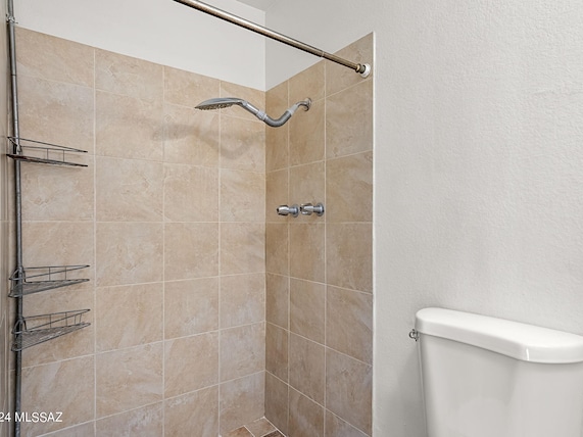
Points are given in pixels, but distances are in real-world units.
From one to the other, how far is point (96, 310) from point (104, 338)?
0.11 m

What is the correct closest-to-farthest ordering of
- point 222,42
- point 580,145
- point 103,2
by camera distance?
point 580,145, point 103,2, point 222,42

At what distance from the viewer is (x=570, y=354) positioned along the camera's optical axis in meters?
0.60

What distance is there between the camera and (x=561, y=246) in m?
0.68

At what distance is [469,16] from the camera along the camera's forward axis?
84 cm

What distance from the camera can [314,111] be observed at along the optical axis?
136 cm

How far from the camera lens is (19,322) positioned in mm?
1083

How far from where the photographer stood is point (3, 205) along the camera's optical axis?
0.84 meters

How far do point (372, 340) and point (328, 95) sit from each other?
3.13 feet

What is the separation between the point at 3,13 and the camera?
993mm

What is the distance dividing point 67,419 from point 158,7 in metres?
1.68

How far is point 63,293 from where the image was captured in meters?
1.20

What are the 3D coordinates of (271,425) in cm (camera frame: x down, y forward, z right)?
(104, 161, -10)

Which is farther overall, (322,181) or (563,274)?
(322,181)

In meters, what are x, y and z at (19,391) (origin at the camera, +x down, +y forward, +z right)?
(0.57, 1.08, -0.89)

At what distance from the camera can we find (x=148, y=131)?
1374 millimetres

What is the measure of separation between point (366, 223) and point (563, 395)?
67cm

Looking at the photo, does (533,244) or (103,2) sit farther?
(103,2)

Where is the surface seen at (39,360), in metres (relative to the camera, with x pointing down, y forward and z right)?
(0.50, 1.16, -0.89)

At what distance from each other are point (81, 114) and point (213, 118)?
0.53 meters

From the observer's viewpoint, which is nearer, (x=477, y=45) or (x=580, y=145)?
(x=580, y=145)

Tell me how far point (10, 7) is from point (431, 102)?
140cm

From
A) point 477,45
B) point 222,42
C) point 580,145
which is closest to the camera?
point 580,145
